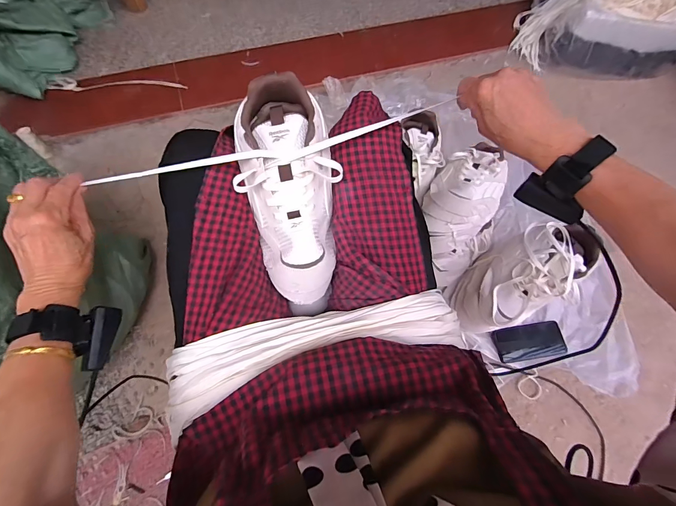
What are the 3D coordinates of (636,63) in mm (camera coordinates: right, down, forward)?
(837, -532, 972)

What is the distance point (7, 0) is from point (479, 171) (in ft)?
4.319

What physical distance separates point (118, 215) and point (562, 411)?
1121 millimetres

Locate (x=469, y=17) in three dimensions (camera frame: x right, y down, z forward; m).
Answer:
(0.415, -0.743, 1.091)

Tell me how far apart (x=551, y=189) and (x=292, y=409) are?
1.126 ft

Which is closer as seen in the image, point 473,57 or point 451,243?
point 451,243

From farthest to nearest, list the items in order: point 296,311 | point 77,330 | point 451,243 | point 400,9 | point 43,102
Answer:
point 400,9 > point 43,102 > point 451,243 > point 296,311 > point 77,330

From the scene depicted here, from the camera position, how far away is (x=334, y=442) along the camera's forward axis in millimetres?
244

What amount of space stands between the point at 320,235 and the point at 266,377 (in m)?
0.175

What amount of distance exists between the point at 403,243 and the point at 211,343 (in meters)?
0.247

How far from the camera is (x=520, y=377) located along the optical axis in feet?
2.502

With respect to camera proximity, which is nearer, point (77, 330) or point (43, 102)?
point (77, 330)

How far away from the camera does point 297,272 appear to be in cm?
40.5

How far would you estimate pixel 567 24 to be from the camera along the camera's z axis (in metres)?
0.926

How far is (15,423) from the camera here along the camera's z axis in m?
0.280

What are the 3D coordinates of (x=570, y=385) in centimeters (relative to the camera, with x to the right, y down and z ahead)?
(51.5, 29.4, 76.7)

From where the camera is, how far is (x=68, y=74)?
3.178ft

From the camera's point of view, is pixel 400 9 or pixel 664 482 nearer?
pixel 664 482

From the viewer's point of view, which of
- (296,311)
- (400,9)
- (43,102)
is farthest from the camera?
(400,9)

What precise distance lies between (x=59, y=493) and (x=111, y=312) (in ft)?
0.586

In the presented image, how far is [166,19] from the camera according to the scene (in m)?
1.109

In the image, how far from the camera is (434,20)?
108.6 centimetres

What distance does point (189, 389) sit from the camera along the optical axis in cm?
36.8
